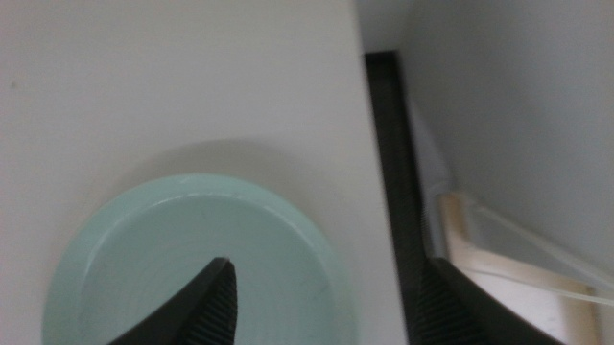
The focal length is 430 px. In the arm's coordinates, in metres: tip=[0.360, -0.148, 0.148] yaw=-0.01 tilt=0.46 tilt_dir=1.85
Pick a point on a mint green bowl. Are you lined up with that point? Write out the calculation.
Mint green bowl: at (186, 219)
Where the gripper would land: (352, 242)
Offset right in the image ≈ -0.104 m
Offset up in the image ≈ 0.013 m
Image right, in the arm's axes = (cos(yaw), sin(yaw)) = (cos(-0.01), sin(-0.01)) = (1.000, -0.010)
Image up, in the arm's axes = (-sin(yaw), cos(yaw)) = (0.010, 1.000)
Move = offset right · image right + offset up · image up = -0.104 · (1.000, -0.010) + 0.013 · (0.010, 1.000) = (-0.104, 0.014) m
Goal = tip + move = (0.360, -0.148) + (-0.104, 0.014) = (0.256, -0.134) m
Length of the move = √((-0.104)² + 0.014²) = 0.105 m
Lined up (within 0.02 m)? 0.105 ≥ 0.02, so no
